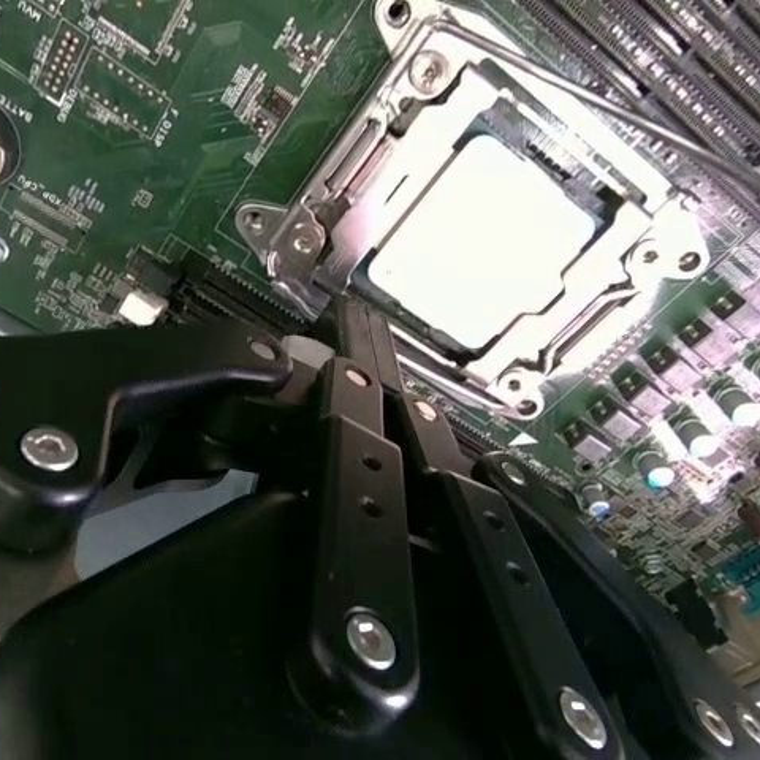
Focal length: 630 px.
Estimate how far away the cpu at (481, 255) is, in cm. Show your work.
Physical span ≈ 4.3 cm
Edge pixels: (428, 321), (546, 176)
Span in pixels = √((546 - 428)² + (321 - 176)²) = 187 px
Distance from the camera = focal length · physical span / span in pixels = 630 · 4.3 / 187 = 14.5 cm
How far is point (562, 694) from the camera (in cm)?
6.5
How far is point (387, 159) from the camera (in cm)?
14.1
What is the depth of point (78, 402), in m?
0.081
